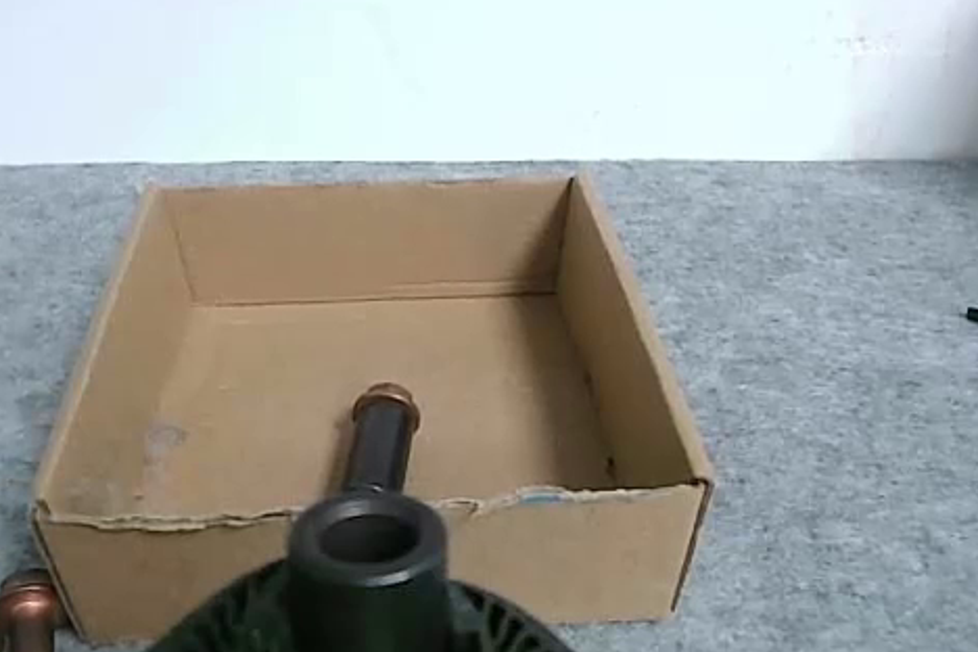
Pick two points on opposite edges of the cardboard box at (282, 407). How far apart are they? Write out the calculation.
Actual span ≈ 15.4 cm
Opposite edges: (59, 417), (677, 392)
Span in the image = √((677 − 59)² + (417 − 392)²) = 619 px
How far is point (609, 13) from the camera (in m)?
0.41
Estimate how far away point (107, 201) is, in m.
0.43
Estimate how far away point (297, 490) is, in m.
0.28
